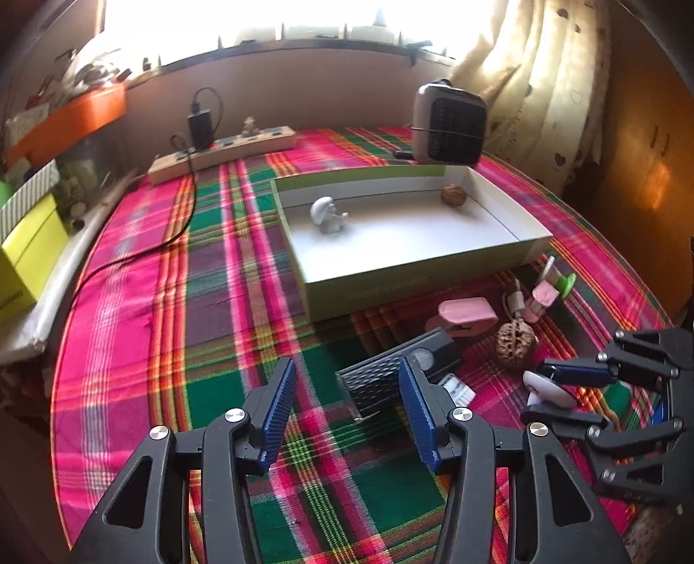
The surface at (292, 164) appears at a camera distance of 13.4 in.
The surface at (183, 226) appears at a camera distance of 9.4 in.
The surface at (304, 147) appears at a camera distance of 15.7 in.
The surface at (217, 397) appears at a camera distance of 5.2 in.
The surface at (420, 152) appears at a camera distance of 13.5 in.
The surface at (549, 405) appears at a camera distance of 4.3 in.
